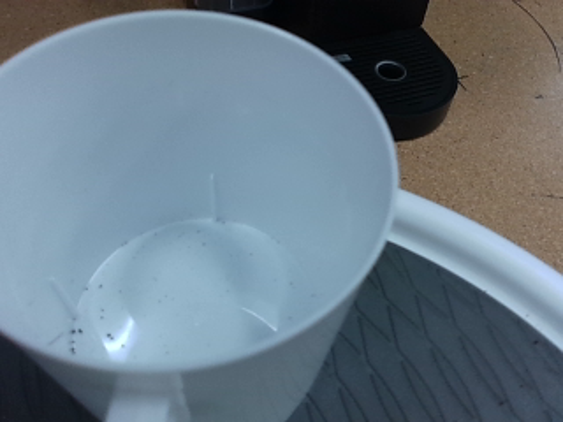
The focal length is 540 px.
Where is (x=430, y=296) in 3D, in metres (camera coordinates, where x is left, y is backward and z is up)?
(-0.043, -0.166, -0.026)

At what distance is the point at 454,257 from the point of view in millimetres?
170

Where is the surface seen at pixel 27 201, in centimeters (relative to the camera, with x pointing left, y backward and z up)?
(5.3, -11.0, 0.2)

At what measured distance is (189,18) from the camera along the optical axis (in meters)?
0.106

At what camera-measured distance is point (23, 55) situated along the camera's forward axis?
0.313 feet

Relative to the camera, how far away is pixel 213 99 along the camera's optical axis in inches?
4.84

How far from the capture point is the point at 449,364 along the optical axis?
0.154 metres

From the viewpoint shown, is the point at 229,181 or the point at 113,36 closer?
the point at 113,36

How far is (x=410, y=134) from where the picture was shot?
45.7 centimetres

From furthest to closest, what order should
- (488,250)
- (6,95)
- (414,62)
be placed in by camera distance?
(414,62)
(488,250)
(6,95)

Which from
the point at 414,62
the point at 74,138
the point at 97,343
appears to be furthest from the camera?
the point at 414,62

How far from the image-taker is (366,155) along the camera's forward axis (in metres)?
0.102

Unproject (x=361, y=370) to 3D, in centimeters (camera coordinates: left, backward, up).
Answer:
(-2.0, -15.1, -4.5)

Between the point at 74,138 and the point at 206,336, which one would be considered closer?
the point at 74,138

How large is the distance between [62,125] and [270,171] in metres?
0.050

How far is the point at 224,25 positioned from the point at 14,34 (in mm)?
490

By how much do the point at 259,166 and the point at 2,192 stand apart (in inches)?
2.33

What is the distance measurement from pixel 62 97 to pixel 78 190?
2.6 centimetres

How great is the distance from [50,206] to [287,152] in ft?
0.178

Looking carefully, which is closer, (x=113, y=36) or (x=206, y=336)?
(x=113, y=36)

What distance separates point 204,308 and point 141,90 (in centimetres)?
6.1

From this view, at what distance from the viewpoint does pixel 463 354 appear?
15.6 centimetres

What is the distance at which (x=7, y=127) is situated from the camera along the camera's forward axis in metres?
0.098
